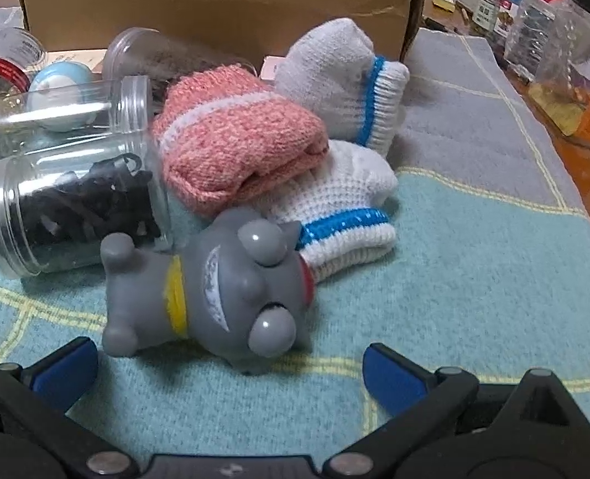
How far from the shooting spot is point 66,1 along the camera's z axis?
233 millimetres

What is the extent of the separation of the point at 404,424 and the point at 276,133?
0.109 metres

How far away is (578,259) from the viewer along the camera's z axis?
8.55 inches

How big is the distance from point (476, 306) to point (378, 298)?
0.052 m

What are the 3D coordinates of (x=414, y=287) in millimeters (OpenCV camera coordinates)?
(56, 22, 185)

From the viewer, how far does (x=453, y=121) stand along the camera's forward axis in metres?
0.299

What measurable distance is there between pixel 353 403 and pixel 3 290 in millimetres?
158

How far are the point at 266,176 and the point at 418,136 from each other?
0.521ft

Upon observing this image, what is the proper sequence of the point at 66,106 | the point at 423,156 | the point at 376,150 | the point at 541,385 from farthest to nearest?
the point at 423,156 → the point at 376,150 → the point at 66,106 → the point at 541,385

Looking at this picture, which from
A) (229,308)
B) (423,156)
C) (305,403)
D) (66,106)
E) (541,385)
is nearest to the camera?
(541,385)

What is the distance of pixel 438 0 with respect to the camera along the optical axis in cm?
59.0

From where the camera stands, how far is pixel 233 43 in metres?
0.263

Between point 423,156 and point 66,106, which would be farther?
point 423,156

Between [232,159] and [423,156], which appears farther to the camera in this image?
[423,156]

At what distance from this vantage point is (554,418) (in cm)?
7.2

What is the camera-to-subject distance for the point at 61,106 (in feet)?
0.575

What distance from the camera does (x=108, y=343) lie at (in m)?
0.108

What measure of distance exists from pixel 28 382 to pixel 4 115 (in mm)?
155

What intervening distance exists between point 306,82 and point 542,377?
0.536ft

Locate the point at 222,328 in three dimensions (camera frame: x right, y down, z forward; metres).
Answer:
(-0.022, 0.027, 0.121)

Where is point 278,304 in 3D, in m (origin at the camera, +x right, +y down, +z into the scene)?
(-0.005, 0.021, 0.131)

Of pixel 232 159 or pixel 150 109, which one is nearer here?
pixel 232 159

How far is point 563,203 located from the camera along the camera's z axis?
25.4 centimetres
